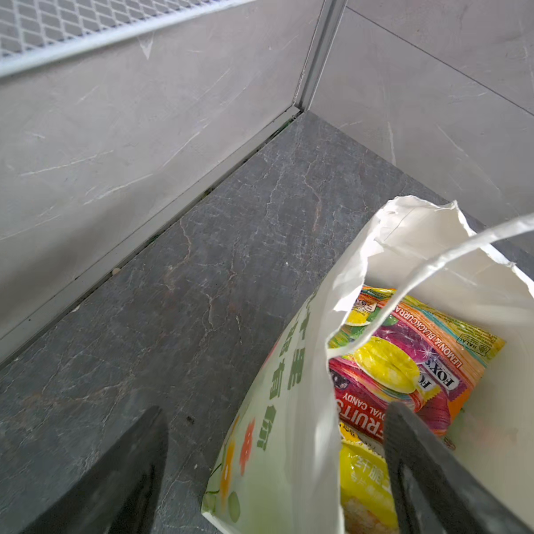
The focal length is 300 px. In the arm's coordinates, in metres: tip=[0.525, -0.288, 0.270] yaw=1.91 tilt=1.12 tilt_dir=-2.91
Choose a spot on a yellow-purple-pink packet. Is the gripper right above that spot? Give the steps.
Yellow-purple-pink packet: at (404, 365)
Where the gripper would land: (234, 459)
Offset right in the picture ≈ 0.127 m
Offset up in the picture ≈ 0.056 m
Picture right, in the arm's axes = (cos(yaw), sin(yaw)) = (cos(1.91), sin(1.91)) = (-0.333, 0.943)
Picture up, in the arm's axes = (-sin(yaw), cos(yaw)) = (-0.943, -0.333)
Move = offset right · picture right + offset up · picture up = 0.127 · (-0.333, 0.943) + 0.056 · (-0.943, -0.333) = (-0.095, 0.101) m
Target = tip + move = (0.525, -0.288) + (-0.095, 0.101) = (0.430, -0.187) m
Distance to move = √((-0.095)² + 0.101²) = 0.139 m
Lined up (within 0.02 m)? 0.139 ≥ 0.02, so no
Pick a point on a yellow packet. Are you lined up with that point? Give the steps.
Yellow packet: at (363, 481)
Where the gripper would land: (234, 459)
Offset right in the picture ≈ 0.084 m
Offset up in the picture ≈ -0.012 m
Picture right, in the arm's axes = (cos(yaw), sin(yaw)) = (cos(1.91), sin(1.91)) = (-0.333, 0.943)
Picture up, in the arm's axes = (-sin(yaw), cos(yaw)) = (-0.943, -0.333)
Move = offset right · picture right + offset up · picture up = 0.084 · (-0.333, 0.943) + (-0.012) · (-0.943, -0.333) = (-0.017, 0.083) m
Target = tip + move = (0.525, -0.288) + (-0.017, 0.083) = (0.508, -0.205) m
Distance to move = √((-0.017)² + 0.083²) = 0.085 m
Lined up (within 0.02 m)? 0.085 ≥ 0.02, so no
